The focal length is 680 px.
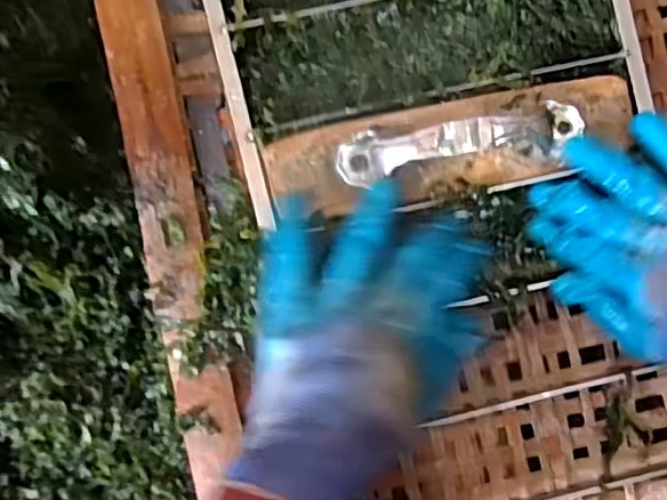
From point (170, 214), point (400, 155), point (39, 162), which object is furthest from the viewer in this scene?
point (39, 162)

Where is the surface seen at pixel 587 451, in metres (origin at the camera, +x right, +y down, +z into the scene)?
(0.162, 0.129, 0.401)

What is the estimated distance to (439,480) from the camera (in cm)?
40.7

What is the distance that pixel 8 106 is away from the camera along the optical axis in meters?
0.489

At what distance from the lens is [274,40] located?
1.409 ft

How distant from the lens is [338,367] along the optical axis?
0.353m

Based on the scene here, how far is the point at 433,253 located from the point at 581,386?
0.131 meters

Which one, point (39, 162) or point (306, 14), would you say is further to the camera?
point (39, 162)

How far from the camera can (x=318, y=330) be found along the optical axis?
0.360m

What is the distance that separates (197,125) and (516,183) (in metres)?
0.198

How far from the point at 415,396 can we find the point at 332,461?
0.057 meters

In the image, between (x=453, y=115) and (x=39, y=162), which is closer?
(x=453, y=115)

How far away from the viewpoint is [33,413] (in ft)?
1.737

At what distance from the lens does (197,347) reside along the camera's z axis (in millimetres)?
418

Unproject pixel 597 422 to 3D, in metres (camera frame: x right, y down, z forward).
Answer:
(0.168, 0.110, 0.401)

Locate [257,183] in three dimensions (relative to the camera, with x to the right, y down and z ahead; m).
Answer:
(-0.040, -0.037, 0.414)

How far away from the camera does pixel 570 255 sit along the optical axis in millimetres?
381

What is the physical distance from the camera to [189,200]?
1.427ft

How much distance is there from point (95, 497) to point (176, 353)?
6.76 inches

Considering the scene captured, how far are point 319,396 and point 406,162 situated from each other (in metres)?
0.138

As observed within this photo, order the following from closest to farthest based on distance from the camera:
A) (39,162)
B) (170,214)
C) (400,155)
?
(400,155)
(170,214)
(39,162)

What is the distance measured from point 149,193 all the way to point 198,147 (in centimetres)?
4.0
